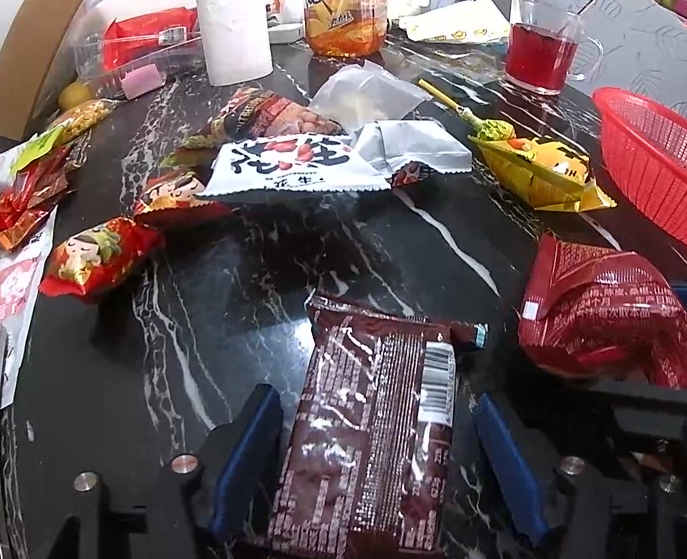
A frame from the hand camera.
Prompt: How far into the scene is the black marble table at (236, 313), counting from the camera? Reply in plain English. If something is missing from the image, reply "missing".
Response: Relative to the camera, the black marble table at (236, 313) sits at a depth of 0.151 m.

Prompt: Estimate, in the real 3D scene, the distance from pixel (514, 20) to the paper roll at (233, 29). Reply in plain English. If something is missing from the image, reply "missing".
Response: The 3D distance between pixel (514, 20) and the paper roll at (233, 29) comes to 0.299 m.

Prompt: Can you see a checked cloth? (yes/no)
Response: no

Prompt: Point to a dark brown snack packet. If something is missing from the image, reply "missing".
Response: (372, 431)

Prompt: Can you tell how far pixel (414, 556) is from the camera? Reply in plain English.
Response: Pixel (414, 556) appears at a camera distance of 0.067 m.

